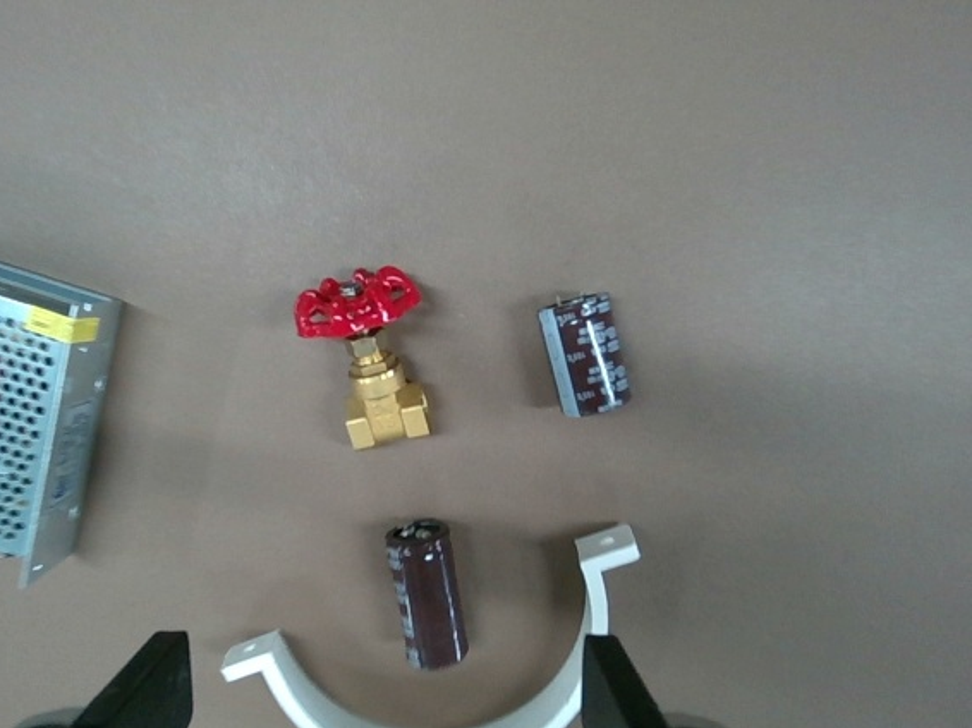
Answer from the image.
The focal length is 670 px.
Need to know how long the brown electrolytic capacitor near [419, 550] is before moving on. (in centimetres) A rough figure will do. 7 cm
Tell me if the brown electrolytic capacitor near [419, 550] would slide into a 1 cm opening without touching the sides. no
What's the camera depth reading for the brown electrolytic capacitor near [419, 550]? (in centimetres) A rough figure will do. 29 cm
